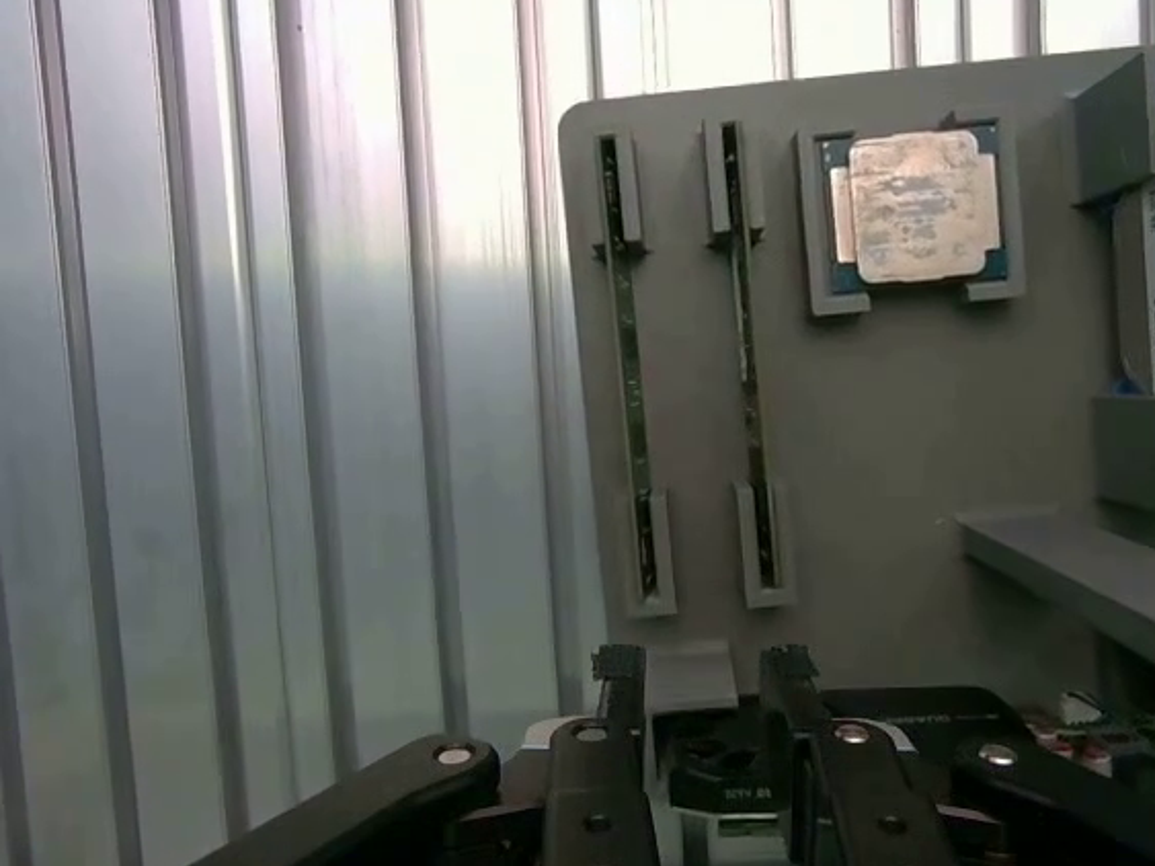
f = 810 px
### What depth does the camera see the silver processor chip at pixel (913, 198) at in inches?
Roughly 9.4 in from the viewpoint.

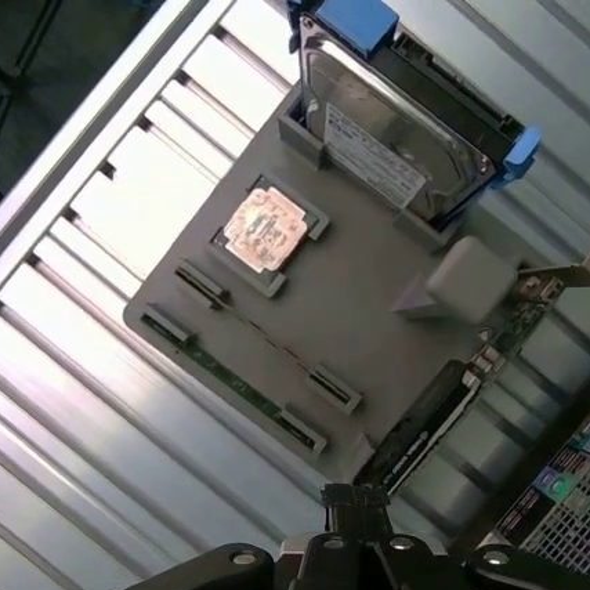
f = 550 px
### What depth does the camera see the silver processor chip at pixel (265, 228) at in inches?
Roughly 13.6 in from the viewpoint.

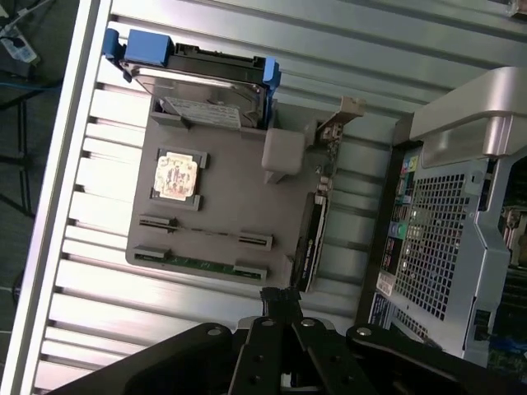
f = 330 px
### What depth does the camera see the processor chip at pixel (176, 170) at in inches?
Roughly 13.7 in from the viewpoint.

